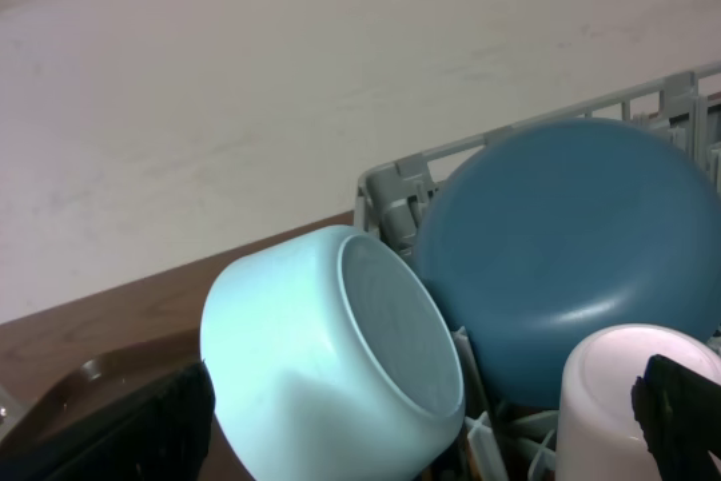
gripper lateral delta to the bowl located at (315,361) ... Left 3 cm.
the bowl located at (315,361) observed depth ... 13 cm.
